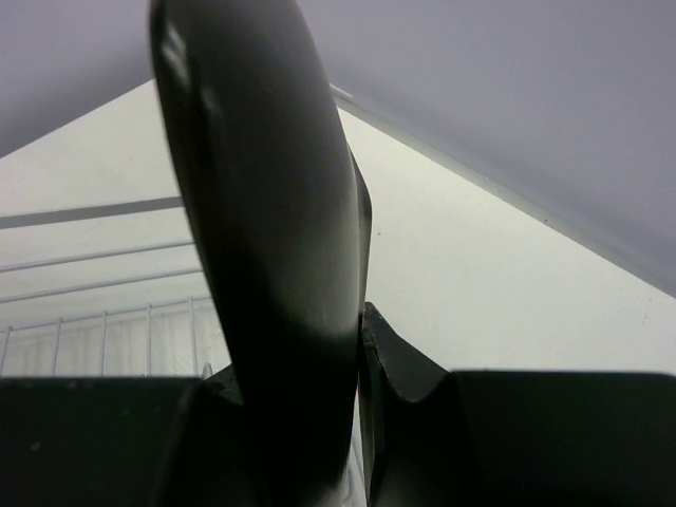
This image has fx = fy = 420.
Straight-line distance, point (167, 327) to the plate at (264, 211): 0.285 metres.
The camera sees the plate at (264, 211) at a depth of 0.062 metres.
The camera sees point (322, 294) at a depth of 0.083 metres.
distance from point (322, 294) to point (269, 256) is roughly 0.024 metres
